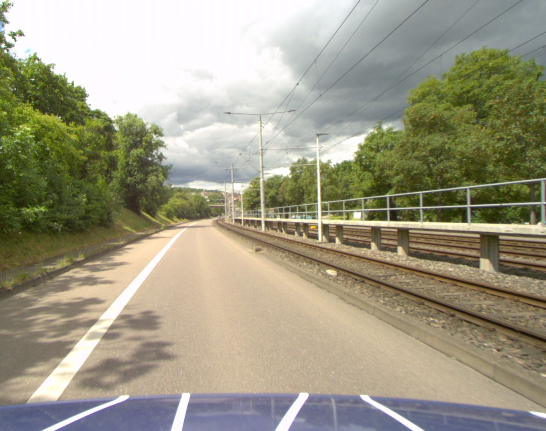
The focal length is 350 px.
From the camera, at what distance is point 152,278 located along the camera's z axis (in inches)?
349

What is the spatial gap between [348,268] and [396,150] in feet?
85.1

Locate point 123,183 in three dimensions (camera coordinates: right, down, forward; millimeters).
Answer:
(-20688, -4482, 44800)

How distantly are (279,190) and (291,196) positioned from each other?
9073 mm

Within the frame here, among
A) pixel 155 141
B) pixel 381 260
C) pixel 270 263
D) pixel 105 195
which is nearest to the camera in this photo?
pixel 270 263

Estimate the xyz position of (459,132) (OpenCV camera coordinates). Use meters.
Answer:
(12.41, -5.80, 28.70)

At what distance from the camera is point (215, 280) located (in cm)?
870

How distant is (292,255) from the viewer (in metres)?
13.8

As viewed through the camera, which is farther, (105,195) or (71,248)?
(105,195)

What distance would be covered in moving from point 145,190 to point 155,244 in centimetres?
2590

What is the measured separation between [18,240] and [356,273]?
37.3ft

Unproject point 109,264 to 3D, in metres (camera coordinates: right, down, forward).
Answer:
(-5.83, 1.75, 11.39)

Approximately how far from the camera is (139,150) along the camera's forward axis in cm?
4292

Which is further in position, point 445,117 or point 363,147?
point 363,147

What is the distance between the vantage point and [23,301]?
6.08m

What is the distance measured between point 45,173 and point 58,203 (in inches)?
59.8

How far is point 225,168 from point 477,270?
78.8 feet

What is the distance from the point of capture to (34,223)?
11966 mm

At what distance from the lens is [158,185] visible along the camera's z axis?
42.7 meters

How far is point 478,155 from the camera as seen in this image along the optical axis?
23.9m

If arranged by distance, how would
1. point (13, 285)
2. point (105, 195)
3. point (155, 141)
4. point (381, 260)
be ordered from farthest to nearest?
point (155, 141) > point (105, 195) > point (381, 260) > point (13, 285)

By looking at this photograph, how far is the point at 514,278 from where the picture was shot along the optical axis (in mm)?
9592

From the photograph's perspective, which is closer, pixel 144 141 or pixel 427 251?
pixel 427 251
